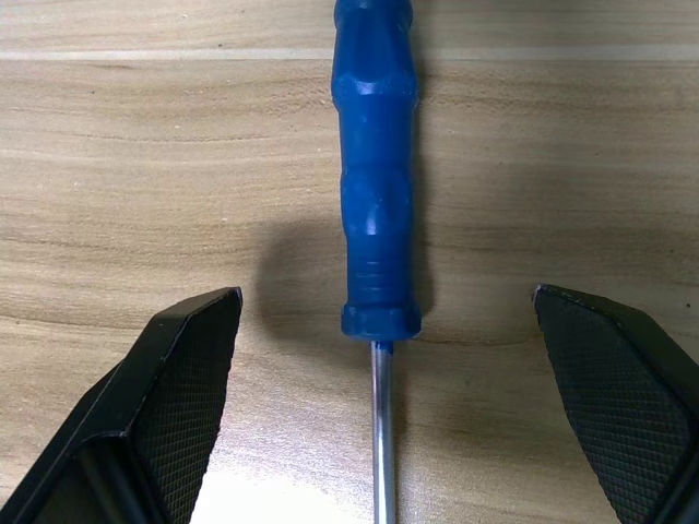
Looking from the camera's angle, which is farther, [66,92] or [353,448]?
[66,92]

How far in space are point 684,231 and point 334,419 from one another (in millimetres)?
99

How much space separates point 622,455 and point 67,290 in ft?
0.45

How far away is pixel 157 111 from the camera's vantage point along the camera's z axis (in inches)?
4.94

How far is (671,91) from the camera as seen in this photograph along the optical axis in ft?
0.36

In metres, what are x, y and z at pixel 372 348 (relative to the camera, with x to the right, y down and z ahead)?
(0.006, 0.021, 0.104)

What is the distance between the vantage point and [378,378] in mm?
103

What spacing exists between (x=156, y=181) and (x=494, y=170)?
93 millimetres

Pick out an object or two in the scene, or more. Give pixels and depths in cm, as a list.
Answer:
- blue screwdriver (377, 176): 10.0 cm

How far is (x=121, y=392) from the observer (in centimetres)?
6.1

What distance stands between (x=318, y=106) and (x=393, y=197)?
39mm

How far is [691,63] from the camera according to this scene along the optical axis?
0.362 ft

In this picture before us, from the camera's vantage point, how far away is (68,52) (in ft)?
0.44

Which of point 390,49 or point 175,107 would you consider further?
point 175,107

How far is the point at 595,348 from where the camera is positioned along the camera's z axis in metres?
0.08

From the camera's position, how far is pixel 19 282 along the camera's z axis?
12.3 centimetres

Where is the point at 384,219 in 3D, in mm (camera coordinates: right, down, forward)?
(9, -10, 100)
